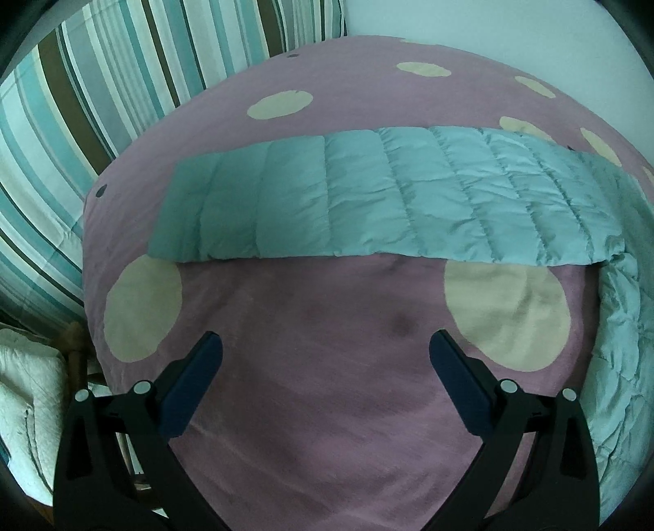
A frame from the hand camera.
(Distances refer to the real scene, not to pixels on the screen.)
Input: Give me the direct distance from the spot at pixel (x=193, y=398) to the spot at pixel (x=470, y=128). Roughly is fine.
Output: around 30 cm
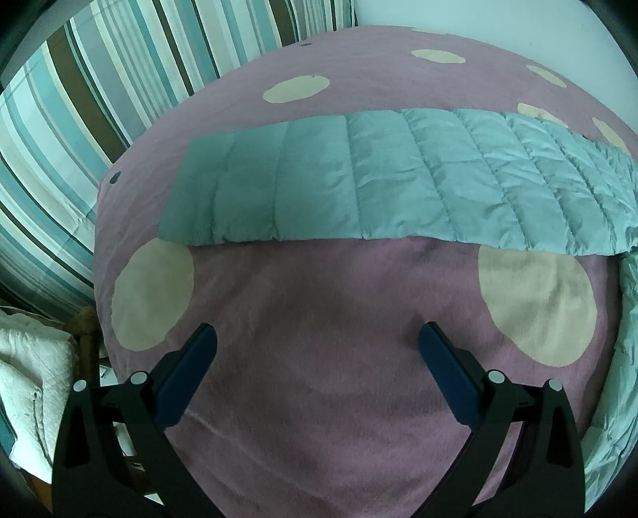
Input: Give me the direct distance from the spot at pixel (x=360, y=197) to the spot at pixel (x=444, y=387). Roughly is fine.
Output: around 11 cm
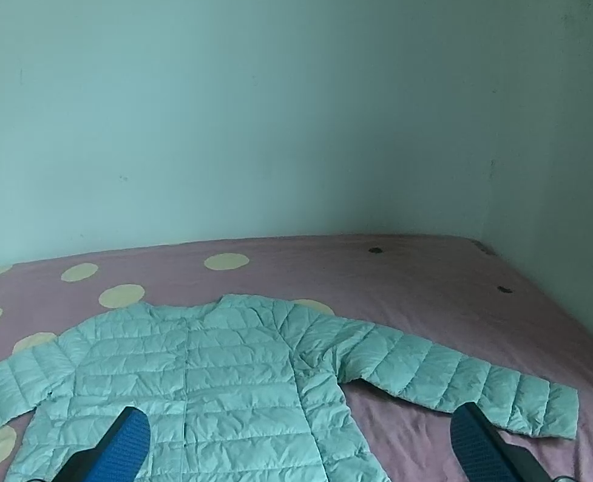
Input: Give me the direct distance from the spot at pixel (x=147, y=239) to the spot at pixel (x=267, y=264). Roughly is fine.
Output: around 38 cm
